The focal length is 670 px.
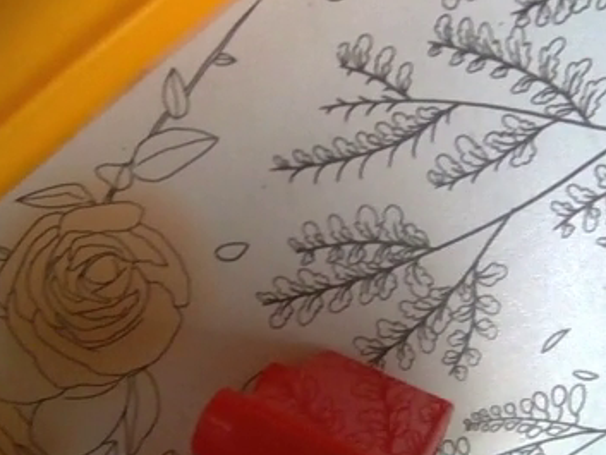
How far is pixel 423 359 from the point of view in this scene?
10.2cm

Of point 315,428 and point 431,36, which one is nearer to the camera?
point 315,428

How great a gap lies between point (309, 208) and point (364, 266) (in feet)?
0.04

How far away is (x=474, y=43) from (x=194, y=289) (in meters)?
0.05

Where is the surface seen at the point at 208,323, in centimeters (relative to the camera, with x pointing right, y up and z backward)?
(-1.4, -1.4, -9.5)

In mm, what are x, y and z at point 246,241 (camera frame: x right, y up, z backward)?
(-8, -2, -94)

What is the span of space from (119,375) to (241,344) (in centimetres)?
1.8

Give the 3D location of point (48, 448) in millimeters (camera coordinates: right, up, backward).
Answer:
(-38, -33, -95)

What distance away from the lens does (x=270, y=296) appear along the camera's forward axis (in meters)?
0.10

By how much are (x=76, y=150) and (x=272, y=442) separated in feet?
0.15

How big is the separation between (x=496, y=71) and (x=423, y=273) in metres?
0.03

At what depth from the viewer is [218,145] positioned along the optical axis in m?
0.09

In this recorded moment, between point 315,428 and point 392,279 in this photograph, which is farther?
point 392,279

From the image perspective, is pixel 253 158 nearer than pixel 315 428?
No

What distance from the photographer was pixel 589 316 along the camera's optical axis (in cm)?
10.5

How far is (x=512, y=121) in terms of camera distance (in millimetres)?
98

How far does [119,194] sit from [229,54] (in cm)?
2.4

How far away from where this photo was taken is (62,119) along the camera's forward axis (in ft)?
0.19

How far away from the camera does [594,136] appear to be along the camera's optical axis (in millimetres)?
100

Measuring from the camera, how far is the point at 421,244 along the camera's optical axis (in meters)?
0.10

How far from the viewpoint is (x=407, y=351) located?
0.333 ft
